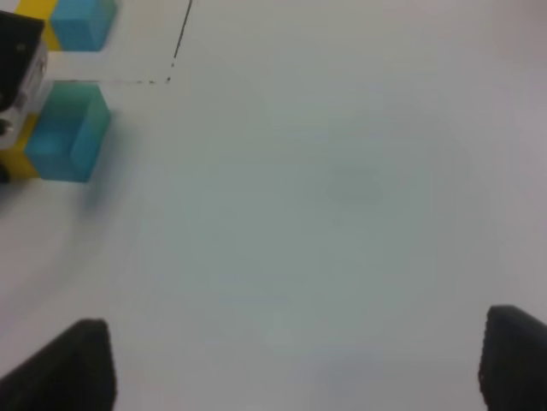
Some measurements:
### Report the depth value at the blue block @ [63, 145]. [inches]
16.5

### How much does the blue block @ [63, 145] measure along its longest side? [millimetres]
88

